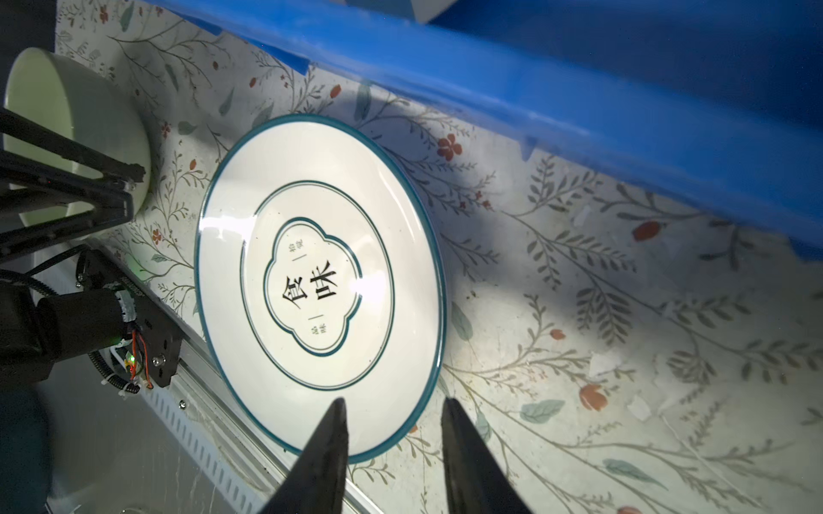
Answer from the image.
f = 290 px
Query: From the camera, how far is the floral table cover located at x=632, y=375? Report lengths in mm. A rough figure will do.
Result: ~137 mm
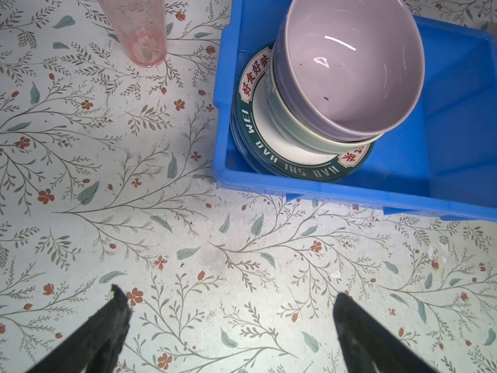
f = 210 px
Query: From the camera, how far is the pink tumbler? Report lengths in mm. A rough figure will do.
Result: ~239 mm
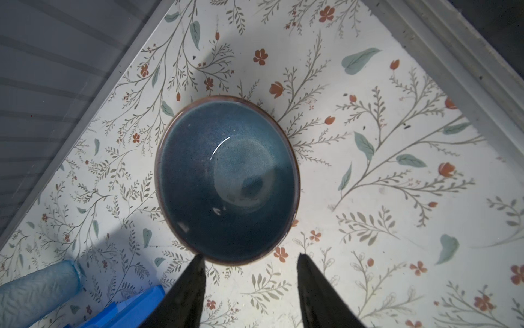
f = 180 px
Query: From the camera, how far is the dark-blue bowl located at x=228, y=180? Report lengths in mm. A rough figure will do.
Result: ~225 mm
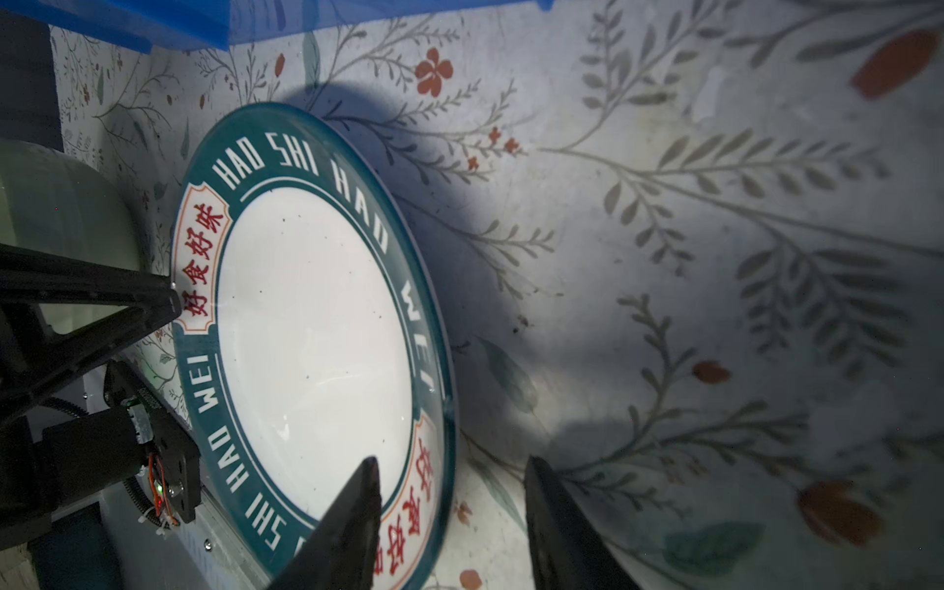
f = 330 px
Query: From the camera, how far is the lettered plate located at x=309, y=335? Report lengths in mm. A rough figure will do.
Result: ~152 mm
